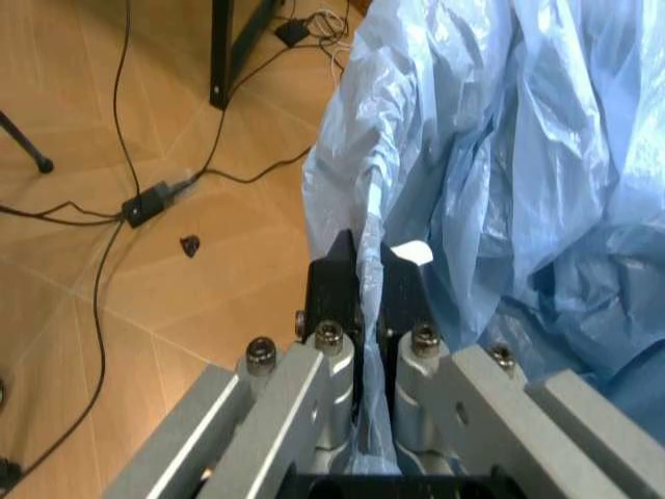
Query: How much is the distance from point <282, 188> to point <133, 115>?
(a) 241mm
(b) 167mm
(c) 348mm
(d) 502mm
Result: d
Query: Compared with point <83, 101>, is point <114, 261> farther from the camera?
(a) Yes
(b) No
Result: b
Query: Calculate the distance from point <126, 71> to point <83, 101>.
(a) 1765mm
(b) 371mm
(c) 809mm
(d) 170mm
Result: d
